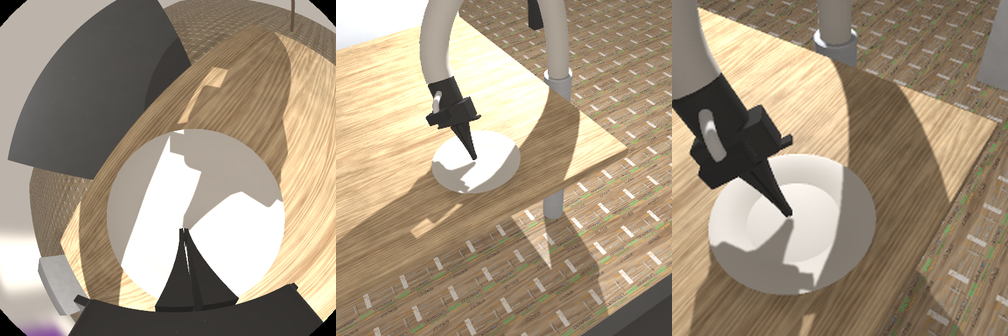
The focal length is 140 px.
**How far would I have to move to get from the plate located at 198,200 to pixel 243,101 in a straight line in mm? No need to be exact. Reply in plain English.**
The distance separating the plate located at 198,200 and pixel 243,101 is roughly 141 millimeters.

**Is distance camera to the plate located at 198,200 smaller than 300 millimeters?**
Yes.

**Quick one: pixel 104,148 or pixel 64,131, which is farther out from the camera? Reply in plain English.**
Out of pixel 64,131 and pixel 104,148, the one further from the camera is pixel 104,148.

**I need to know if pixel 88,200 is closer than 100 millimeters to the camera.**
No.

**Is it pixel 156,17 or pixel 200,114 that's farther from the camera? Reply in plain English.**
Out of pixel 156,17 and pixel 200,114, the one further from the camera is pixel 156,17.

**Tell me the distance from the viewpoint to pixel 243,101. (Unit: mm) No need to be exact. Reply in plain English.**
The z-distance from the camera to pixel 243,101 is 147 millimeters.

